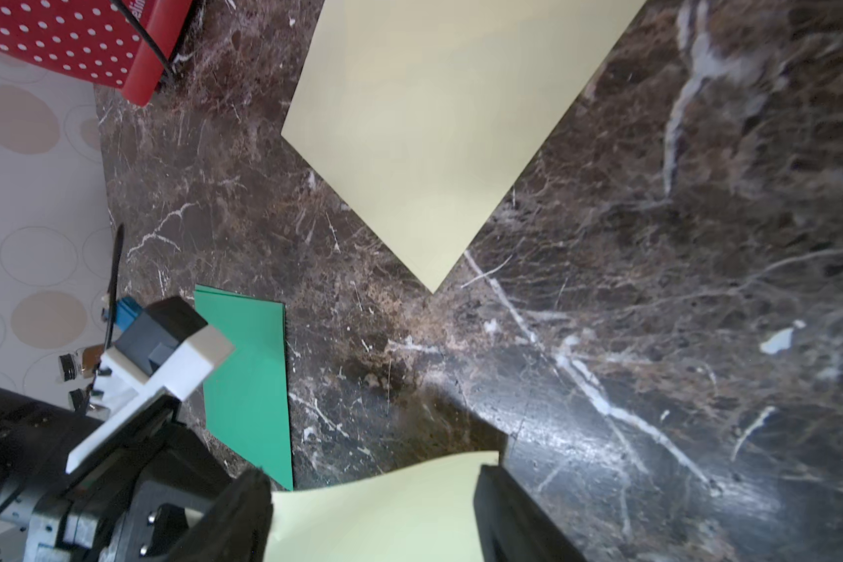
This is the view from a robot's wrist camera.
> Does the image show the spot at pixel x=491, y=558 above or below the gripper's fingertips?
below
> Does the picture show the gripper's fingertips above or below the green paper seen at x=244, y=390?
below
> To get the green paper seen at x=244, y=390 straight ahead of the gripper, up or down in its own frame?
down
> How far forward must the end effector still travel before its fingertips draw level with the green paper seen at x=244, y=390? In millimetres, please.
240 mm
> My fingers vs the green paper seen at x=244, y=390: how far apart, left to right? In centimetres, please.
15.4 cm left
